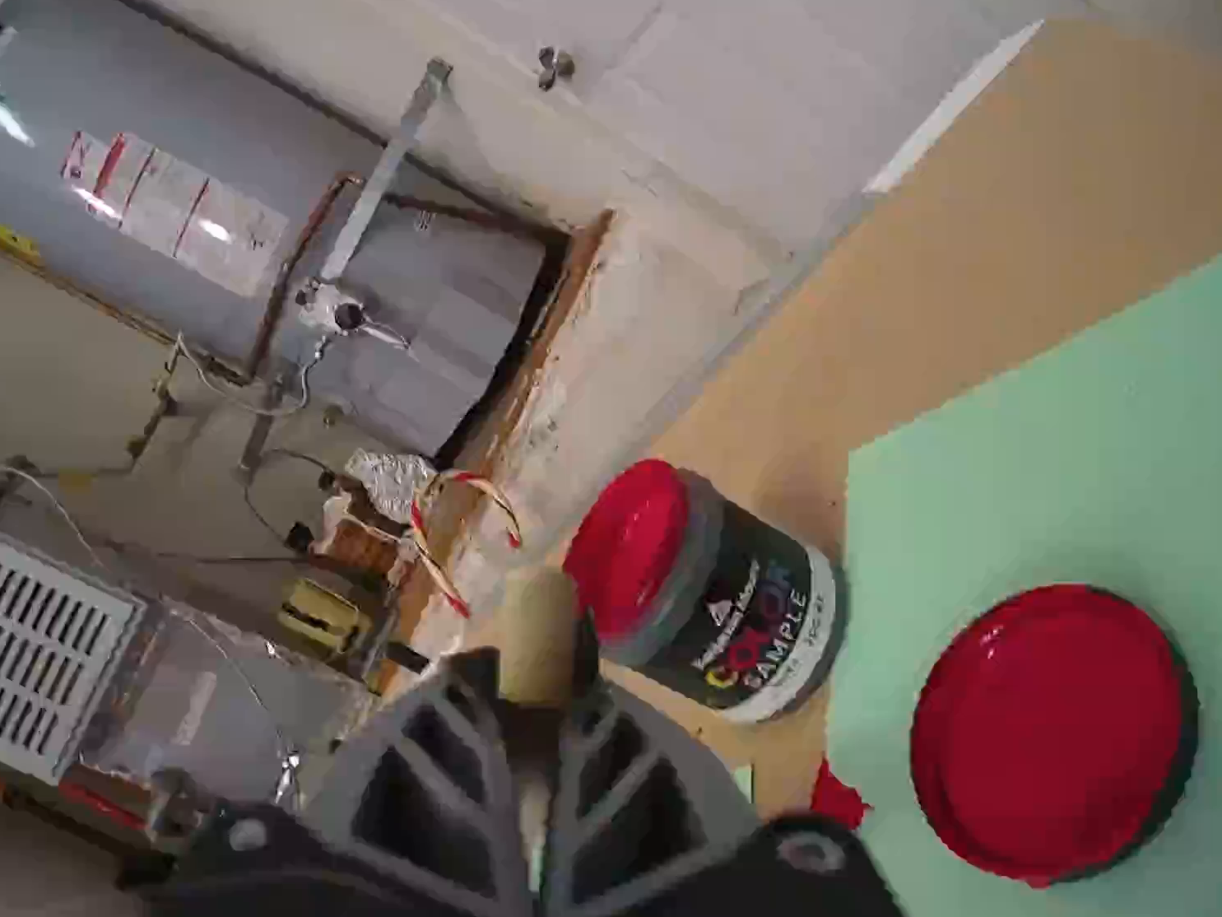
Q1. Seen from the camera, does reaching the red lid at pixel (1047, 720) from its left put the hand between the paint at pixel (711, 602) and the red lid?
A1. Yes

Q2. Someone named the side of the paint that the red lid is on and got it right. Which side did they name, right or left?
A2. Right

